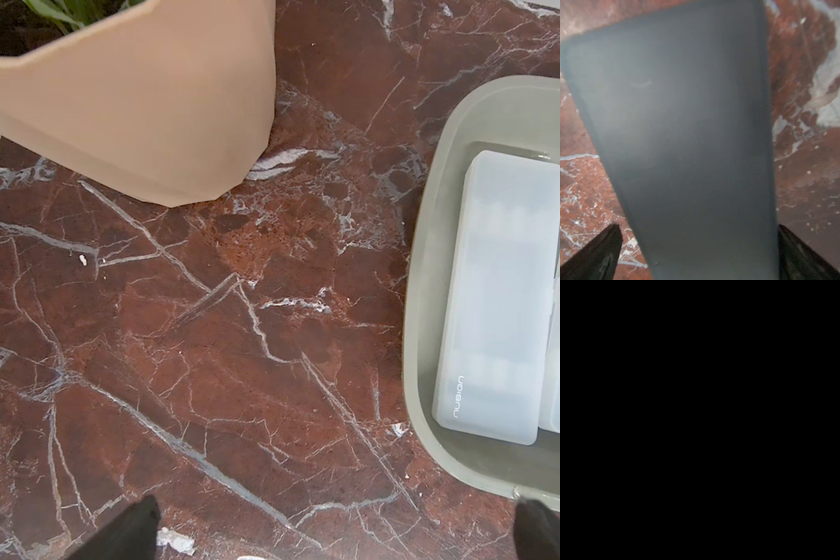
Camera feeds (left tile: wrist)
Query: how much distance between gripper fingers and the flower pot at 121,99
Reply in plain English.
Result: It's 17.1 cm.
